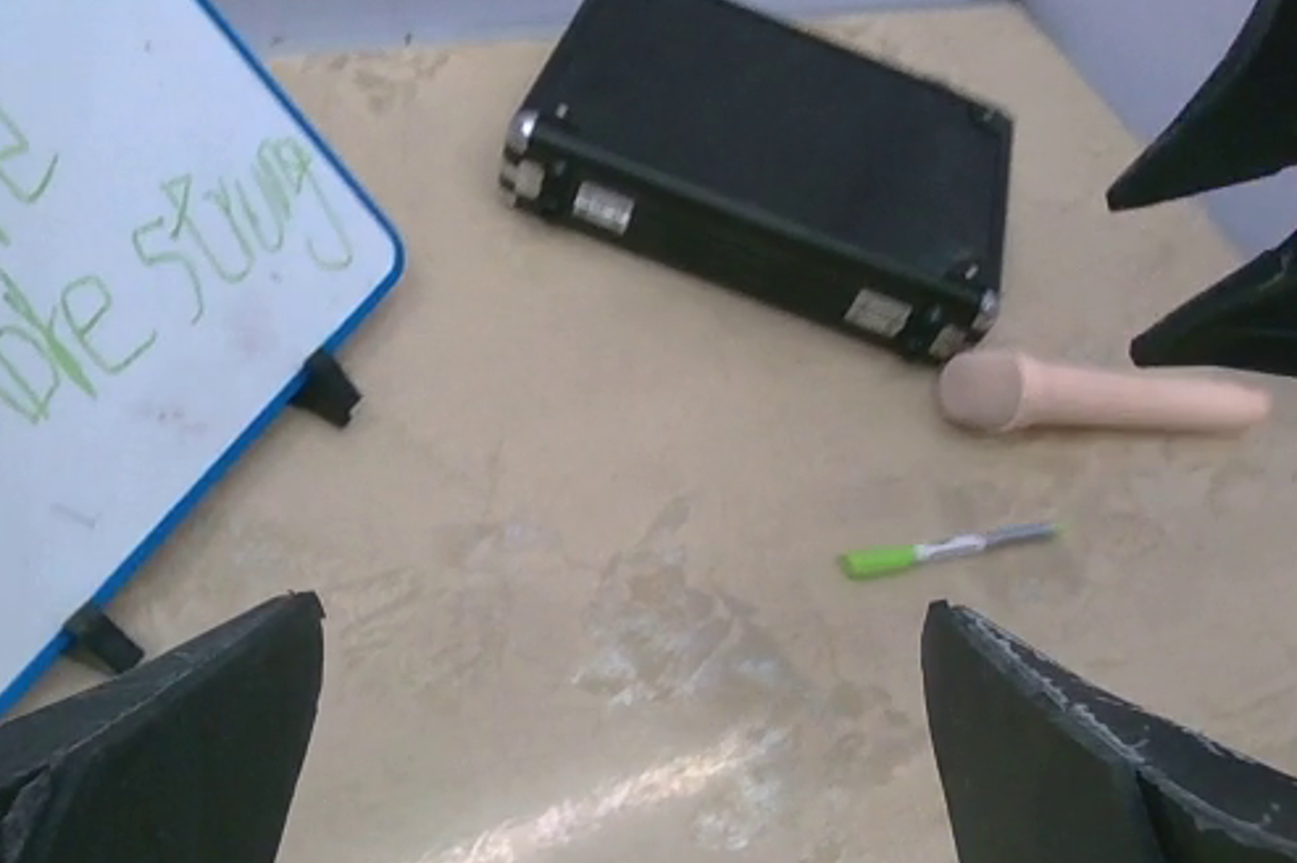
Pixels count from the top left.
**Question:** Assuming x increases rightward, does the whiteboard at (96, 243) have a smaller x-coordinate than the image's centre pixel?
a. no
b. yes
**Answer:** b

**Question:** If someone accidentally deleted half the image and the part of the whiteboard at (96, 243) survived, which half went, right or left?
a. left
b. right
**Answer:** b

